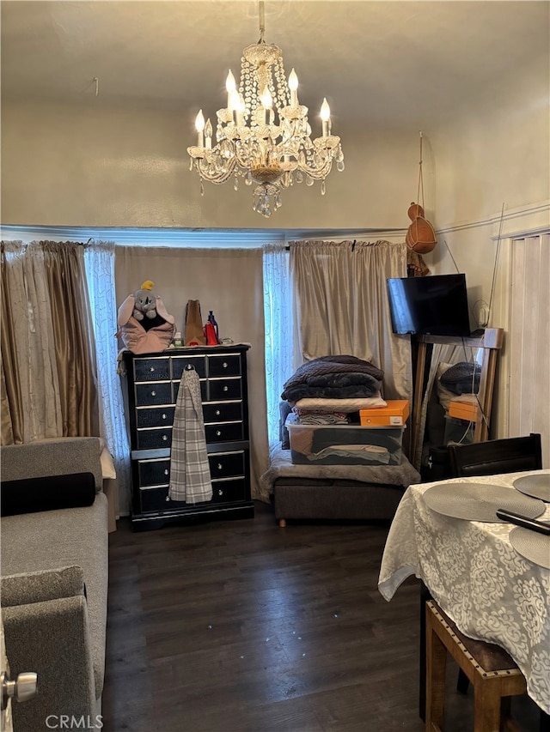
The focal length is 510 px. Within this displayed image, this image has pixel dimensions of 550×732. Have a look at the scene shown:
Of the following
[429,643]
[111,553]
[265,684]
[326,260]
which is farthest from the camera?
[326,260]

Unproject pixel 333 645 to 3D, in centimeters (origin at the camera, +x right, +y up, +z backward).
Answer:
(27, -131, -240)

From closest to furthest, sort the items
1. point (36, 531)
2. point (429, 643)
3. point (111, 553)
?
point (429, 643), point (36, 531), point (111, 553)

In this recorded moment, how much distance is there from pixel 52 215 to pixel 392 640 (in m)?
3.26

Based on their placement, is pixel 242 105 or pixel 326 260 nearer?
pixel 242 105

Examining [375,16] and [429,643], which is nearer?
[429,643]

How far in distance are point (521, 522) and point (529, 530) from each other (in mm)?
36

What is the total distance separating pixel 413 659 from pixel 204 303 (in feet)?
9.05

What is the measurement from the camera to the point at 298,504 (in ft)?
11.9

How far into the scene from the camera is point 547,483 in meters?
1.90

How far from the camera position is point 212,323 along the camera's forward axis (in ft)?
12.6

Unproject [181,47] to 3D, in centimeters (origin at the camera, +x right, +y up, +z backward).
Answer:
(-46, 158, -254)

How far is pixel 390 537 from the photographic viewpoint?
2029 millimetres

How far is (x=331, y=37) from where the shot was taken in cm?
248

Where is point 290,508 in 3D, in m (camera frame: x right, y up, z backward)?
(0.11, -1.01, -3.63)

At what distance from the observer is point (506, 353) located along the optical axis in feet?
10.5

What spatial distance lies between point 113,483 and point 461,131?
11.3 ft

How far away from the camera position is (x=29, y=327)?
3494mm

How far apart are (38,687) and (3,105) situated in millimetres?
3194

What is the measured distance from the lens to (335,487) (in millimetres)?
3623

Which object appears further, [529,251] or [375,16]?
[529,251]

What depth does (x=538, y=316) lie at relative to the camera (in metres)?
2.97

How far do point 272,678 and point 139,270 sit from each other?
2818 mm
